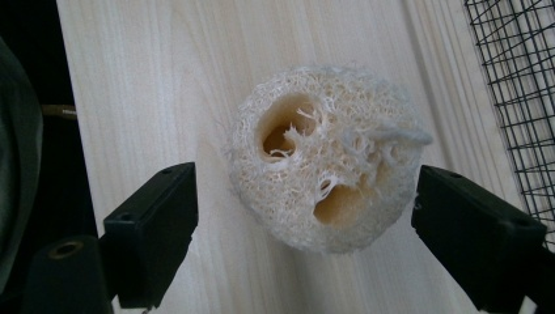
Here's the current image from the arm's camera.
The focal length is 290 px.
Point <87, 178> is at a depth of 0.265 m.
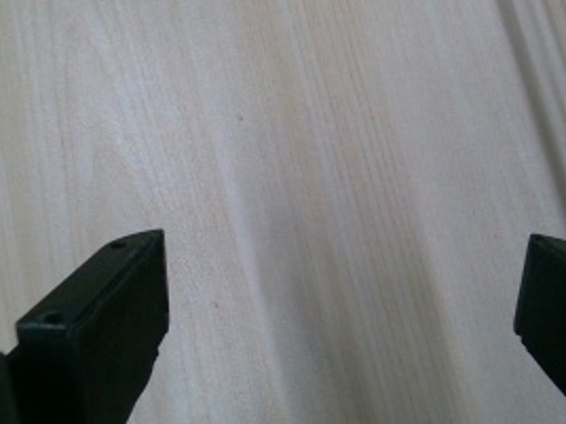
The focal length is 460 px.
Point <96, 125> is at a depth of 0.159 m.
